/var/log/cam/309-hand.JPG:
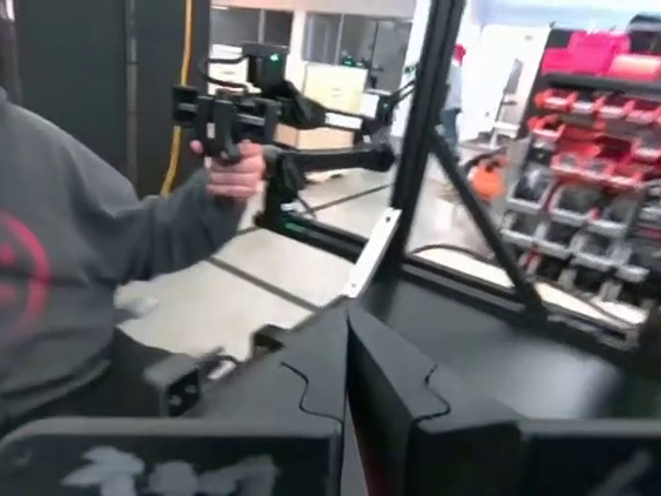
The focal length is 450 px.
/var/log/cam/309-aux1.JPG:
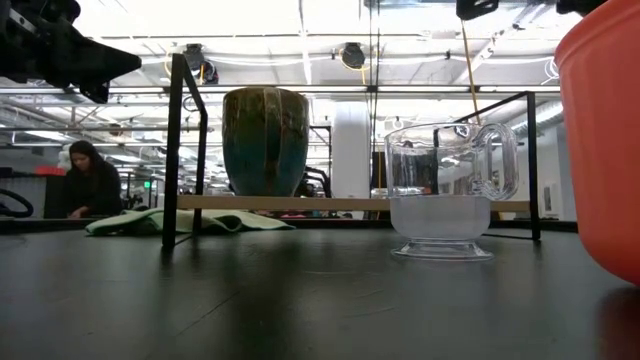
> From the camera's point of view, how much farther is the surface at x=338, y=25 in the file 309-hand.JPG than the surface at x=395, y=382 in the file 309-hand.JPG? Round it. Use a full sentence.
From the viewpoint, the surface at x=338, y=25 in the file 309-hand.JPG is farther than the surface at x=395, y=382 in the file 309-hand.JPG by approximately 401 centimeters.
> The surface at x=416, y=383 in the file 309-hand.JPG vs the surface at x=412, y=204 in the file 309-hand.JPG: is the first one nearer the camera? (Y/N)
Y.
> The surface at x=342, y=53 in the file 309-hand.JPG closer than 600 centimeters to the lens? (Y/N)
Y.
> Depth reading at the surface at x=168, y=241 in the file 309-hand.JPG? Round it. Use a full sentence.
Relative to the camera, the surface at x=168, y=241 in the file 309-hand.JPG sits at a depth of 74 centimeters.
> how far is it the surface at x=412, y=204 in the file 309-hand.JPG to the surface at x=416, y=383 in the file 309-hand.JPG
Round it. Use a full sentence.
The segment joining the surface at x=412, y=204 in the file 309-hand.JPG and the surface at x=416, y=383 in the file 309-hand.JPG has a length of 63 centimeters.
